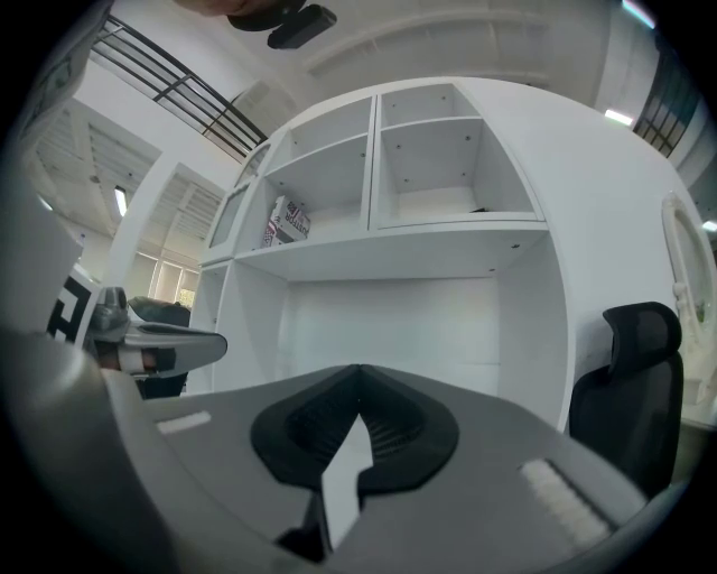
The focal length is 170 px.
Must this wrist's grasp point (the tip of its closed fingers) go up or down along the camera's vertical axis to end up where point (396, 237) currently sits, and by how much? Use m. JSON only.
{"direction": "up", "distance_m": 0.122}

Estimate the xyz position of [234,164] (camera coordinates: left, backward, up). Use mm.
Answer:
(1446, -1413, 1314)

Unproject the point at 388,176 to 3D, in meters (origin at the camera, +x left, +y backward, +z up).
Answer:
(-0.064, -0.381, 0.259)

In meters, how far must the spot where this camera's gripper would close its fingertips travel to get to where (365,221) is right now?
0.237

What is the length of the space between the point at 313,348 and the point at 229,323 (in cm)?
29.4

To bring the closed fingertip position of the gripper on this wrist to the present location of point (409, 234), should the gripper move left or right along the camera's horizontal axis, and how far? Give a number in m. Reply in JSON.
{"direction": "right", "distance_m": 0.080}

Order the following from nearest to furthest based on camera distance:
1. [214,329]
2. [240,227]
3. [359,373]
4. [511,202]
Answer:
[359,373] < [511,202] < [240,227] < [214,329]

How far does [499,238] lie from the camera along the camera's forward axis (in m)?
0.221

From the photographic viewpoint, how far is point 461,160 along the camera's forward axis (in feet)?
1.267

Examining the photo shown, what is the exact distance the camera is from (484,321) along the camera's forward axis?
37.8cm

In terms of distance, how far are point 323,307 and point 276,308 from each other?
0.560ft

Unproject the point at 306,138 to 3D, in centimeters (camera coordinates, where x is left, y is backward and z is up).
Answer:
(25.0, -60.1, 63.2)

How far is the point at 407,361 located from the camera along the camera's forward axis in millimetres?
437

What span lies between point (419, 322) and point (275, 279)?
499 millimetres

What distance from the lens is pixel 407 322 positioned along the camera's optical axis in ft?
1.524

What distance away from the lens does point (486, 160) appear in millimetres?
309

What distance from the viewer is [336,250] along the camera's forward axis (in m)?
0.330

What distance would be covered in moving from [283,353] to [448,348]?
603 mm

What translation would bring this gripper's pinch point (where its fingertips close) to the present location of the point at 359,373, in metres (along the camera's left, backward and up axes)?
(-0.005, 0.008, -0.006)

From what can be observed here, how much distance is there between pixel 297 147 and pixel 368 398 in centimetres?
90.3

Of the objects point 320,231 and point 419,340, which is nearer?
point 419,340

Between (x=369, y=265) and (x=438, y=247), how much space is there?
0.550 ft

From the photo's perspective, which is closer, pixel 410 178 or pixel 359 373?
pixel 359 373

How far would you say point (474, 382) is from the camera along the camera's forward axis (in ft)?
1.143

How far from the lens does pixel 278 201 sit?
20.85 inches

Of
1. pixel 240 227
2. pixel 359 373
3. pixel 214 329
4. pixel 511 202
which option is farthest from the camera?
pixel 214 329

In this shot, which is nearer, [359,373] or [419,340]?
[359,373]
